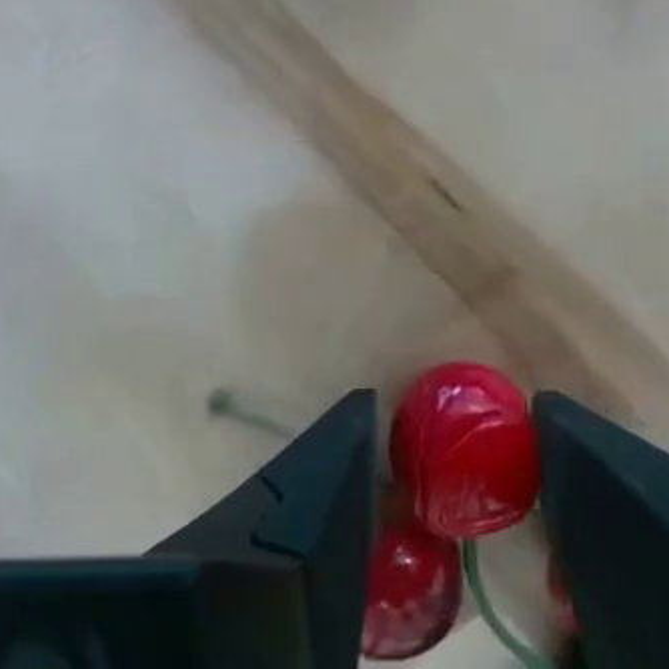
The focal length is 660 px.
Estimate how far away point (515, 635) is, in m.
0.127
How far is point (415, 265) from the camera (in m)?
0.108
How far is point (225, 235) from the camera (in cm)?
10.7
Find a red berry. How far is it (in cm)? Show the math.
Location: (463, 437)
Opposite edges: (442, 364), (484, 533)
Apparent size = sqrt((484 - 442)^2 + (533 - 364)^2) = 174 px
True size ≈ 2.6 cm
Distance = focal length * true size / apparent size = 660 * 2.6 / 174 = 9.9 cm
